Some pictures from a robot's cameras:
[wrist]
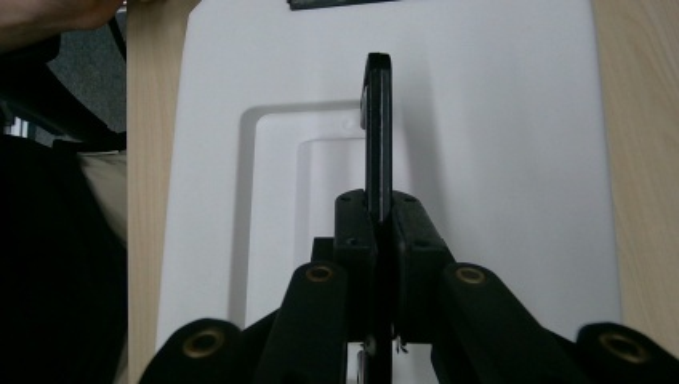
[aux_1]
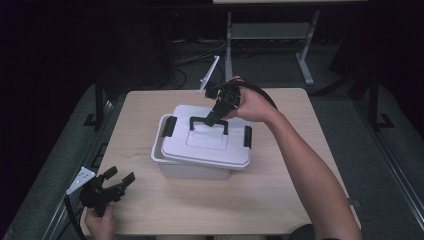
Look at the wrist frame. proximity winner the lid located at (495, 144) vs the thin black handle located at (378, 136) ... The thin black handle
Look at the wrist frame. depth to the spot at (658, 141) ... 291 millimeters
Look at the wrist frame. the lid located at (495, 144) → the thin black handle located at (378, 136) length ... 47 millimeters
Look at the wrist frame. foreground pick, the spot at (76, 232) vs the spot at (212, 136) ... The spot at (212, 136)
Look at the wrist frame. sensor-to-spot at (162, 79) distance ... 355 millimeters
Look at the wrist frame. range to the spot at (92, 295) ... 378 millimeters
